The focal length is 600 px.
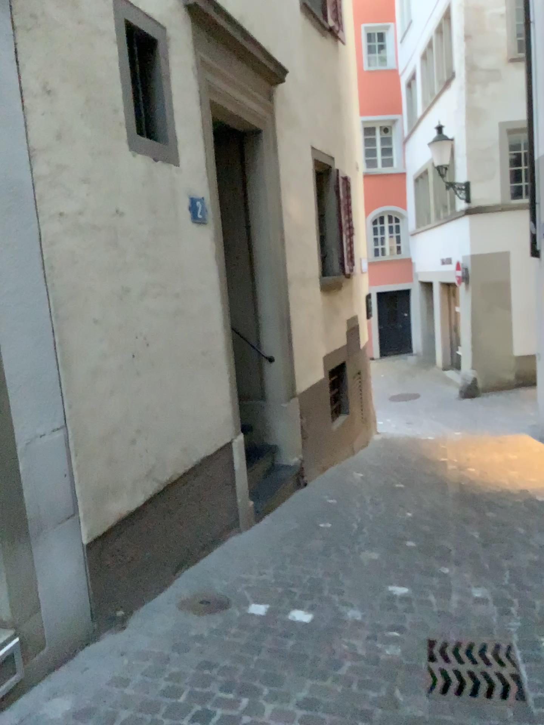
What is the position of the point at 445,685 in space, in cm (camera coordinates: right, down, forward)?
(69, 132, 238)

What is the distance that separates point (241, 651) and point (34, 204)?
2.08 m

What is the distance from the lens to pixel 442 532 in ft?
13.8

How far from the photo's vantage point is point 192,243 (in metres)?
3.69

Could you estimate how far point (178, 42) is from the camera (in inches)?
146

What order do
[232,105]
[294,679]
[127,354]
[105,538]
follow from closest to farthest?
[294,679]
[105,538]
[127,354]
[232,105]

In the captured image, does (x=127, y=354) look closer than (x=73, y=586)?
No

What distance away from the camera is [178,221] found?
3.56 metres

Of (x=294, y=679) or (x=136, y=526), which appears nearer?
(x=294, y=679)

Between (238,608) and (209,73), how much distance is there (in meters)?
3.39

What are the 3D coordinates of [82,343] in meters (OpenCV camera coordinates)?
(-0.84, -0.05, 2.66)

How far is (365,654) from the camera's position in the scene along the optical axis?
2617mm

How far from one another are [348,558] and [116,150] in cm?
273

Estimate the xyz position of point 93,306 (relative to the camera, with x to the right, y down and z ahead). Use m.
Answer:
(-0.81, -0.22, 2.76)

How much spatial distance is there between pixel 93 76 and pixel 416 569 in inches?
125

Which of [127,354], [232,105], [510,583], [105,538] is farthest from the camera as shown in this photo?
[232,105]

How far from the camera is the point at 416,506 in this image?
4.82m

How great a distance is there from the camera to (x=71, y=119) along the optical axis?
8.79 ft

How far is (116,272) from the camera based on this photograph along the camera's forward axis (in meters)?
2.94

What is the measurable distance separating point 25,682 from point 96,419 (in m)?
1.07

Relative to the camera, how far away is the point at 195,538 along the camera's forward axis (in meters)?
3.63

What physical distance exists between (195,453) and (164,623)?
40.3 inches

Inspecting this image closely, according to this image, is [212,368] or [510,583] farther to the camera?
[212,368]
